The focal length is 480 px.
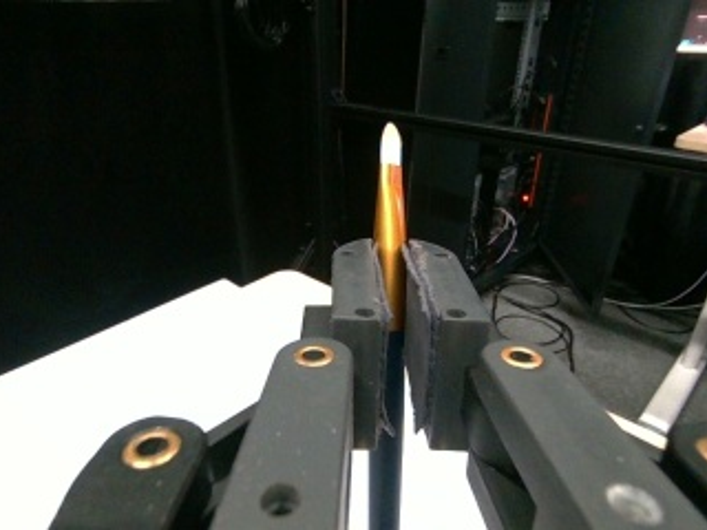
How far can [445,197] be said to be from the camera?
151.2cm

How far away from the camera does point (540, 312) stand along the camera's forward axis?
1.745 m

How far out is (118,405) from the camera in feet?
1.283

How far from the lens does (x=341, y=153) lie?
1430mm

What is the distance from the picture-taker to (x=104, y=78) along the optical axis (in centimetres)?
97.5

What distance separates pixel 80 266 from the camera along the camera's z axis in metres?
1.035

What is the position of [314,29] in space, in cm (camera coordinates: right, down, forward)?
(-9.1, -55.8, 113.3)

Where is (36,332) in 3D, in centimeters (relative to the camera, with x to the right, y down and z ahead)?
(-66.9, 14.2, 100.0)

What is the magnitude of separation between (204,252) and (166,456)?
1288 millimetres

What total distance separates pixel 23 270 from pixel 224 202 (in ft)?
1.631

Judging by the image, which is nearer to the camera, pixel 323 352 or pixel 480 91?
pixel 323 352

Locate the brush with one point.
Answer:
(389,210)

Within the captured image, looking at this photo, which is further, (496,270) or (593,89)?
(496,270)

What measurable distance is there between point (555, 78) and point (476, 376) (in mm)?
1899

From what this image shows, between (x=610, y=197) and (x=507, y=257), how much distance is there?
1.502 feet

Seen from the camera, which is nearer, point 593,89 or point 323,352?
point 323,352

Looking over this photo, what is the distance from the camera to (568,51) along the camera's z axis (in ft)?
5.402

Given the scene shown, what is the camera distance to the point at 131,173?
1.071 meters
